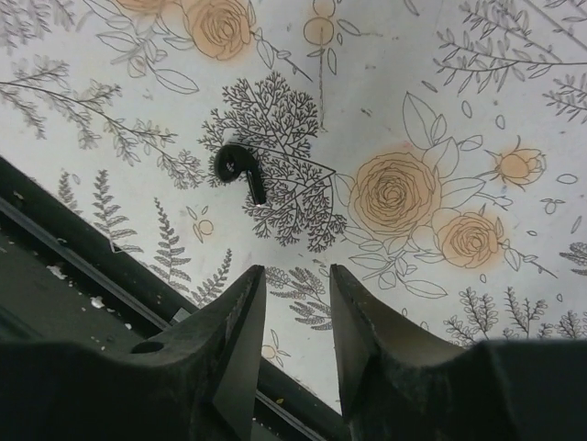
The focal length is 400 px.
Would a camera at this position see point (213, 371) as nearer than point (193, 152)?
Yes

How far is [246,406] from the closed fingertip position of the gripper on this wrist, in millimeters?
58

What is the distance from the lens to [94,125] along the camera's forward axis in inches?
7.38

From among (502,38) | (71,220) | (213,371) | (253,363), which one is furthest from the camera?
(71,220)

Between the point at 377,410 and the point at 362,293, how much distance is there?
5.0cm

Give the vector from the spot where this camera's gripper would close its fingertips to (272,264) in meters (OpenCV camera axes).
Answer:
(-0.011, 0.001, 0.047)

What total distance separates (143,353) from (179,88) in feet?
0.452

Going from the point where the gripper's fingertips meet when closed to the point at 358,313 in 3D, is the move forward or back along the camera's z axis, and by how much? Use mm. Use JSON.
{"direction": "back", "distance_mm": 55}

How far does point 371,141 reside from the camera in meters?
0.177

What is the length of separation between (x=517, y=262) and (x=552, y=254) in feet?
0.052

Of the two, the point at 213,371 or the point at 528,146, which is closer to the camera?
the point at 213,371

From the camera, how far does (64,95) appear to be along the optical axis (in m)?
0.185

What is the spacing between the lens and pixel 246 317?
0.320 feet

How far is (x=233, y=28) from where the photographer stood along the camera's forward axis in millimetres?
171

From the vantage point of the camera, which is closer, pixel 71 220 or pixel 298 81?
pixel 298 81

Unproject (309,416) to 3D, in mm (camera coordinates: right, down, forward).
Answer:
(9, 109, 218)

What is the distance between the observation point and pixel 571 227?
177 mm

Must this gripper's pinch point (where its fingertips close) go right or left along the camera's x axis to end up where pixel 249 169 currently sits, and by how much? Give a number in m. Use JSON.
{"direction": "left", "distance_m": 0.022}

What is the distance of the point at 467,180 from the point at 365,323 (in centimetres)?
11.6

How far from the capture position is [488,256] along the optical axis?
0.184m

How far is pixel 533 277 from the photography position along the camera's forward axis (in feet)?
0.604

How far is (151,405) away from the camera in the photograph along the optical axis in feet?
0.157

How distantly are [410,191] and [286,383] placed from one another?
122 millimetres

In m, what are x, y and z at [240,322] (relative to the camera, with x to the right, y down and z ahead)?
(-0.012, 0.024, 0.091)

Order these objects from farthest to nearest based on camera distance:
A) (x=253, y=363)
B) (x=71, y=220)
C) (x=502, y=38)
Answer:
(x=71, y=220)
(x=502, y=38)
(x=253, y=363)

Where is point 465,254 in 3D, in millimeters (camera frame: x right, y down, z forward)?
(81, 16, 185)

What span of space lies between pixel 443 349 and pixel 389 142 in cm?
12.2
